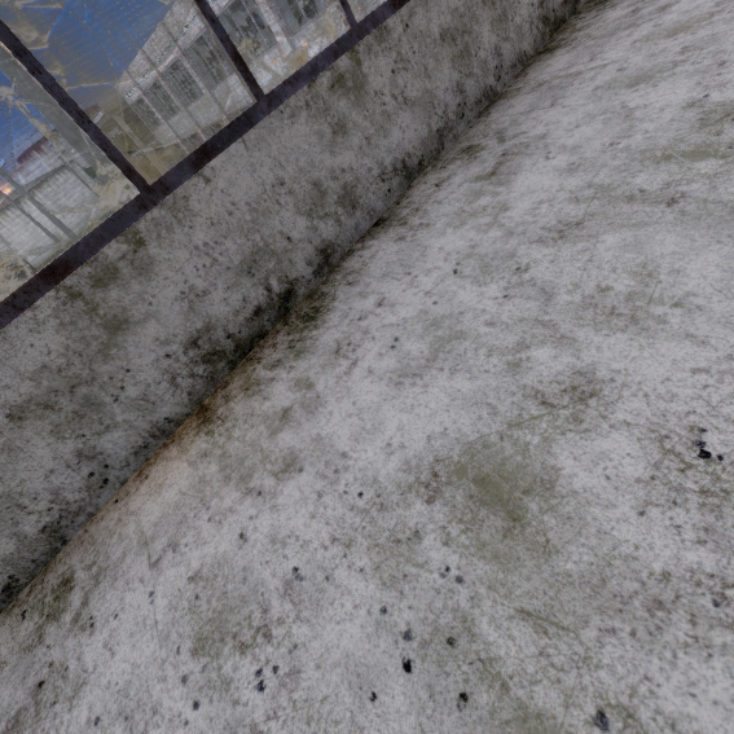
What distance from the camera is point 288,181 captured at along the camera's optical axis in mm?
2119

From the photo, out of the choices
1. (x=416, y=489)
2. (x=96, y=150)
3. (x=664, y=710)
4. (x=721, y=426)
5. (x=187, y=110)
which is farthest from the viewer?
(x=187, y=110)

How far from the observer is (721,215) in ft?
4.18

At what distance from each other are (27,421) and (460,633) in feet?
5.87

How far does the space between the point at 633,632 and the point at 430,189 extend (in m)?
2.28

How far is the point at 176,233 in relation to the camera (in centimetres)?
186

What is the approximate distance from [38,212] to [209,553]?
7606 cm

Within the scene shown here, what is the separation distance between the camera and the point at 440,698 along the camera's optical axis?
87cm

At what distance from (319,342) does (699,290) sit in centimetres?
143

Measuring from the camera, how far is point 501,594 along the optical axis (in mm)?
930

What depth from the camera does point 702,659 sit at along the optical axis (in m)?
0.72

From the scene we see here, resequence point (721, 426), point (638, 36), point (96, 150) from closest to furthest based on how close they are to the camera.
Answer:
point (721, 426) < point (638, 36) < point (96, 150)

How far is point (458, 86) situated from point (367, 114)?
0.84m

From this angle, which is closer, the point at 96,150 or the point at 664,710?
the point at 664,710

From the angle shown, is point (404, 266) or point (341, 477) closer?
point (341, 477)

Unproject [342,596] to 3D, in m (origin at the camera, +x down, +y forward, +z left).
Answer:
(0.60, 1.11, 0.06)

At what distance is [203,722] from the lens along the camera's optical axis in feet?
3.57

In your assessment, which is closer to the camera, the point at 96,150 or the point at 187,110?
the point at 96,150

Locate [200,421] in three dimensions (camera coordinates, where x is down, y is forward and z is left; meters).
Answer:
(0.26, 2.03, 0.80)

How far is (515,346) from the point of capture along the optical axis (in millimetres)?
1353

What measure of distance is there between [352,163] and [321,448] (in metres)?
1.68

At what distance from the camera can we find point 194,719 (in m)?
1.11

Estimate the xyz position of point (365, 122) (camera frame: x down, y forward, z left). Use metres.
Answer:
(-1.40, 2.31, 0.01)
